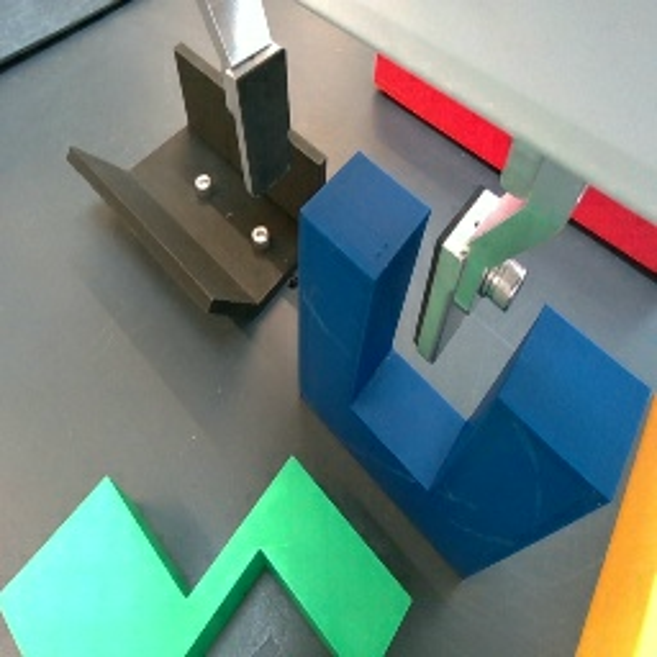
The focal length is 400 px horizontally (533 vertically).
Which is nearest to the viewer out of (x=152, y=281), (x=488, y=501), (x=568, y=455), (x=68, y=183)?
(x=568, y=455)

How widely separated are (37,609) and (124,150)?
8.70 inches

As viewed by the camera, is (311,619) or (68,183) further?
(68,183)

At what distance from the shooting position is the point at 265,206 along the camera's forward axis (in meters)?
0.252

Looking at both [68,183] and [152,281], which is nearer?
[152,281]

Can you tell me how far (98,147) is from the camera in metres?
0.278

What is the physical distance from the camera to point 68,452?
0.626 feet

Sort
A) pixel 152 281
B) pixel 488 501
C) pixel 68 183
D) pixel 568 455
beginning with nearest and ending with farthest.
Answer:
pixel 568 455 < pixel 488 501 < pixel 152 281 < pixel 68 183

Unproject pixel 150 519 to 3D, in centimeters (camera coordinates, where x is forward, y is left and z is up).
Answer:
(18.0, 7.8, -6.5)

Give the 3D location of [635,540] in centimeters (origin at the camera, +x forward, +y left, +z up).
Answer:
(16.7, -13.2, -6.7)

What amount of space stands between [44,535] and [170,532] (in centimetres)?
5.5

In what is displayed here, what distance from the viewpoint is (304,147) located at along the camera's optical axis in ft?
0.699

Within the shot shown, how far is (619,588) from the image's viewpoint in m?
0.161

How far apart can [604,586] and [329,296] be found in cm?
15.5

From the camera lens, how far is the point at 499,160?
27.6cm

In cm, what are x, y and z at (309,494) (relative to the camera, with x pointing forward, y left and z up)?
(15.8, 0.5, -4.9)

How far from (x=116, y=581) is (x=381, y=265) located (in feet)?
0.412

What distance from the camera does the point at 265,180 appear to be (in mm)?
144

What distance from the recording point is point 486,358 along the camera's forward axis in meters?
0.221

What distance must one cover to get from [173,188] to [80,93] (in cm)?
12.0

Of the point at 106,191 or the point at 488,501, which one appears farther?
the point at 106,191

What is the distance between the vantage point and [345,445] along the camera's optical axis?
19.6 cm

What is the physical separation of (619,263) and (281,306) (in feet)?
0.710
